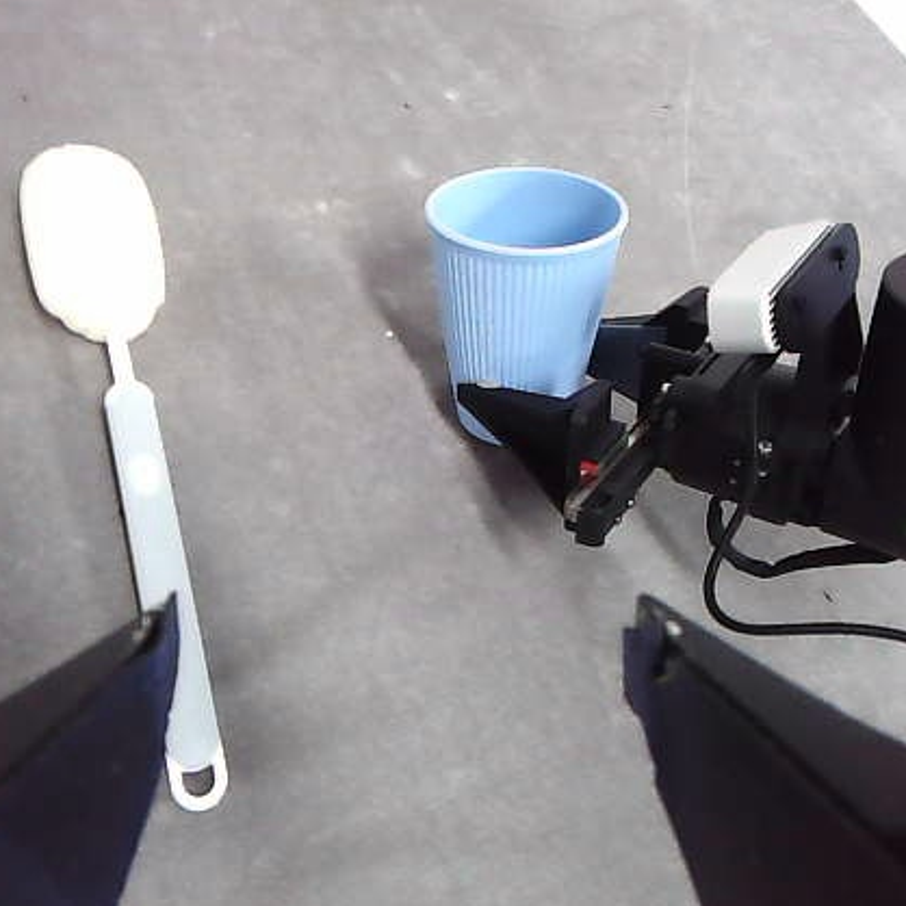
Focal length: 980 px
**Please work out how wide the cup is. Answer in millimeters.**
Around 72 mm, I'd say.

